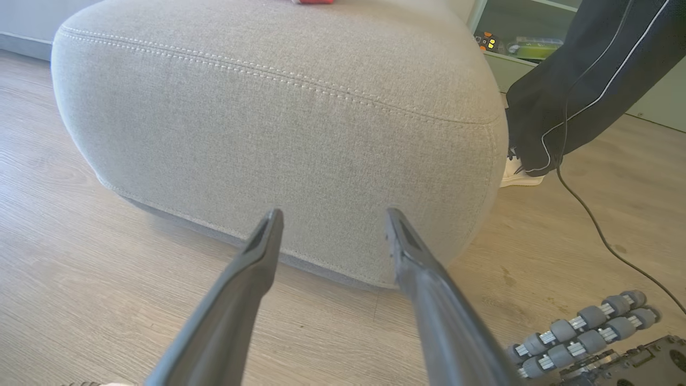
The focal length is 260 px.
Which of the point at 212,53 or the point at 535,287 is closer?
the point at 212,53

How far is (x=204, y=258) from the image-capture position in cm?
46.0

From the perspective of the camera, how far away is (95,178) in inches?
21.79

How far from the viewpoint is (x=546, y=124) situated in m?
0.631

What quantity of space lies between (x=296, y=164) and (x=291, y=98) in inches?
2.43

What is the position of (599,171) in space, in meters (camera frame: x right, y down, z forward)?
(0.943, -0.052, 0.920)

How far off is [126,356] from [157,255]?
6.28 inches

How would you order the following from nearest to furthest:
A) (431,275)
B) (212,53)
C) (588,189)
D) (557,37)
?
1. (431,275)
2. (212,53)
3. (588,189)
4. (557,37)

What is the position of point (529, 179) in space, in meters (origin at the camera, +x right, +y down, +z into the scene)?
(0.557, -0.016, 0.764)

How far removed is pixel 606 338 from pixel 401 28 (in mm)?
402

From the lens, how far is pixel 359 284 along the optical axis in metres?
0.368

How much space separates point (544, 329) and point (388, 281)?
348 millimetres

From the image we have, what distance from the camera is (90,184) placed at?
1.767 ft

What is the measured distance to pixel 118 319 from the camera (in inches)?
14.42

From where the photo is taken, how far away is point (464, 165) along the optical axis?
23.3 cm

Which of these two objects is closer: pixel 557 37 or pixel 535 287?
pixel 535 287

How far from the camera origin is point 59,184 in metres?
0.524
